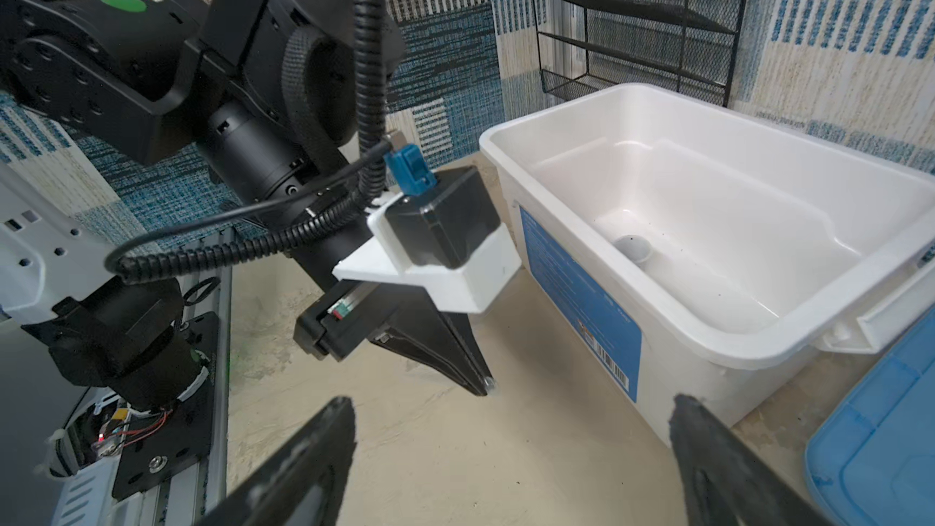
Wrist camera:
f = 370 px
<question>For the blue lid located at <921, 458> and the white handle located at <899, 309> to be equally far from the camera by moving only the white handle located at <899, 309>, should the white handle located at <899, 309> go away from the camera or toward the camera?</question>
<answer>Away from the camera.</answer>
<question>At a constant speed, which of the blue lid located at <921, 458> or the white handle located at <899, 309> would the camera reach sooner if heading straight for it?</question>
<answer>The white handle.</answer>
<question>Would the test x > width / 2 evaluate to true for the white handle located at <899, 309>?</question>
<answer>Yes.</answer>
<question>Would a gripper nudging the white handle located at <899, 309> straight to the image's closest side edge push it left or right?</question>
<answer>Right.</answer>
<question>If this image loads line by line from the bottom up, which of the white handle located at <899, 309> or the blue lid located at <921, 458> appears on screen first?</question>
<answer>The blue lid.</answer>
